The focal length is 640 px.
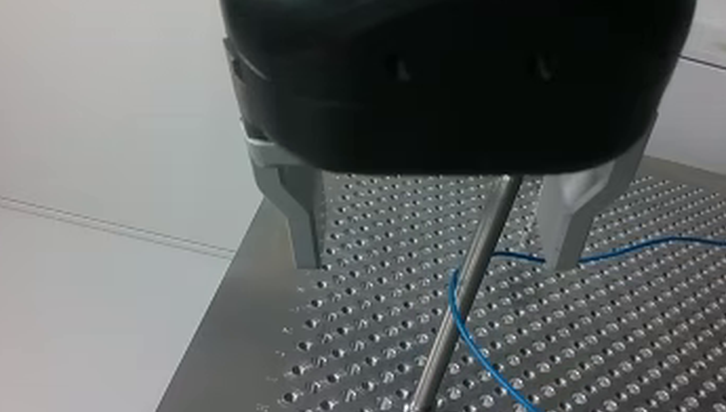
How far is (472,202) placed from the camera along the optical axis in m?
0.571

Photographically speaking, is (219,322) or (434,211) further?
(434,211)

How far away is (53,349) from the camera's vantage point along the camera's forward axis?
1167mm

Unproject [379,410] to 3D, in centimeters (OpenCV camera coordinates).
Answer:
(0.9, 11.2, 34.6)

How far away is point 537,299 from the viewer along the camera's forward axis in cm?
46.5

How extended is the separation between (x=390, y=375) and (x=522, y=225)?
0.774 feet

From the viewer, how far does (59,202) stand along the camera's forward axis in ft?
4.787

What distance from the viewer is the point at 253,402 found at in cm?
33.5

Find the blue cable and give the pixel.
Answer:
(503, 385)

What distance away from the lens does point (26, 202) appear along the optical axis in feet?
4.821

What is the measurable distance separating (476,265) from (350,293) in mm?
159

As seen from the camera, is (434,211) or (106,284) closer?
(434,211)

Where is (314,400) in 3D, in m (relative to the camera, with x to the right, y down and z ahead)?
(-0.026, 0.105, 0.344)

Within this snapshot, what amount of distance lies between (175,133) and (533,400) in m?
1.110

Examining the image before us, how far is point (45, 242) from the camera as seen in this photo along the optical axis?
140.6 centimetres

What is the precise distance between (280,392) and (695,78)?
107.7 centimetres

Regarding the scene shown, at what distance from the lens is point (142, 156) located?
137.6 centimetres

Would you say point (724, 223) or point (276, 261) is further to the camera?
point (724, 223)
